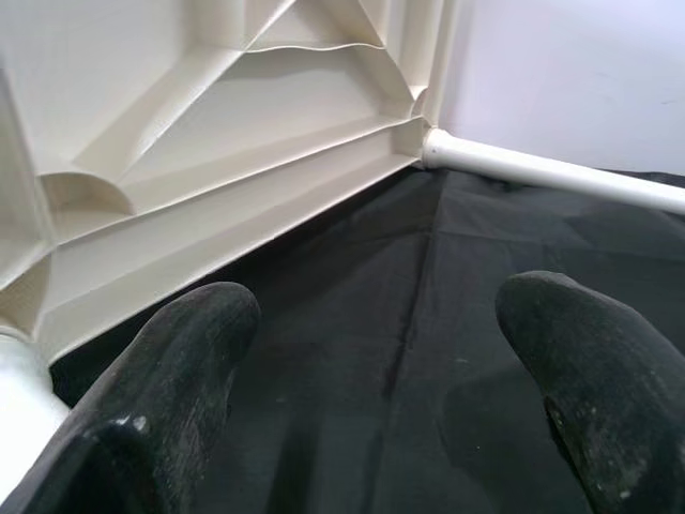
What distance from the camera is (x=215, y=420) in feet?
0.248

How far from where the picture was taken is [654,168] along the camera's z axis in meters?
0.574

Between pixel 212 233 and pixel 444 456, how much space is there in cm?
17.8

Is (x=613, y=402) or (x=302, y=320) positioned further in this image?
(x=302, y=320)

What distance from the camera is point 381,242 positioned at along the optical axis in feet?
1.173

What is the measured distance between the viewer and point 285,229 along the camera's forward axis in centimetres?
31.5

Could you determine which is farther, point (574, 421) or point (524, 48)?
point (524, 48)

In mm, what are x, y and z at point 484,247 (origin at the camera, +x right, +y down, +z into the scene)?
(120, -1, 365)

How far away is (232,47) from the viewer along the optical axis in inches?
7.35

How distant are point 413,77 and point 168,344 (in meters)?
0.383

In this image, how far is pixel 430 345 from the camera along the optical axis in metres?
0.248

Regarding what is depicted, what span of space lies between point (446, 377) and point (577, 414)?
0.162m

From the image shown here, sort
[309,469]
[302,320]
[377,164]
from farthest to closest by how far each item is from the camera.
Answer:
[377,164] → [302,320] → [309,469]

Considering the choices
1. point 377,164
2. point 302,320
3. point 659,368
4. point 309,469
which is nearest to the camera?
point 659,368

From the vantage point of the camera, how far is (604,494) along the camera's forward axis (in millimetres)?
64

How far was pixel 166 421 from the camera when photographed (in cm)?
6.2

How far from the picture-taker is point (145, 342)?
6.9cm

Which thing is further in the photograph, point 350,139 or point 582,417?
point 350,139

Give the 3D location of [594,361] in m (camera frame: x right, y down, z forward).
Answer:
(0.040, 0.018, 0.068)

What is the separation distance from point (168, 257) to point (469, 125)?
498 millimetres

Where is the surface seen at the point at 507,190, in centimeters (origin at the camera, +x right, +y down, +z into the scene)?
(18.2, -6.5, 47.6)

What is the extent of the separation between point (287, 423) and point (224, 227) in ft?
0.435
